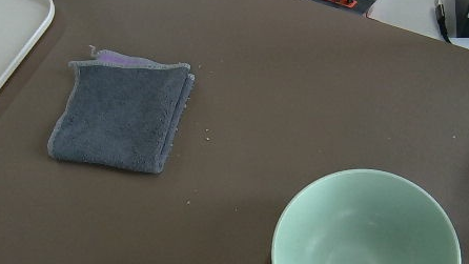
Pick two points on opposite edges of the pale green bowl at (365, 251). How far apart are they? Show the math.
Real size: about 13.3 cm
Opposite edges: (272, 258), (460, 258)
Apparent size = 460 - 272 = 188 px
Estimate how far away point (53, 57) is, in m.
0.550
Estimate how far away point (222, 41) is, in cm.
51.9
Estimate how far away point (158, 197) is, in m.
0.464
